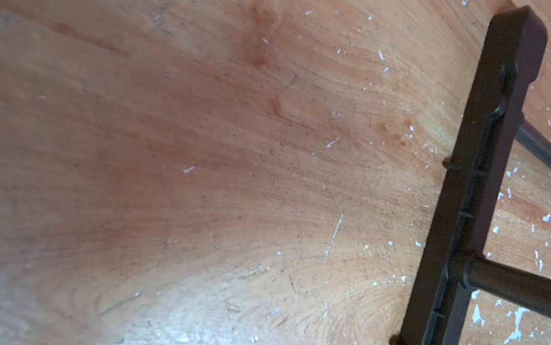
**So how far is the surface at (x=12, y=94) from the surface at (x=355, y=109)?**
Around 0.129 metres.

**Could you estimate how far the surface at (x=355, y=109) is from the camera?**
Around 0.170 metres.

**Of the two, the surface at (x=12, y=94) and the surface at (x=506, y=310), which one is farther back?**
The surface at (x=506, y=310).

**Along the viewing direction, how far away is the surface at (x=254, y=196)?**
Around 0.155 metres.

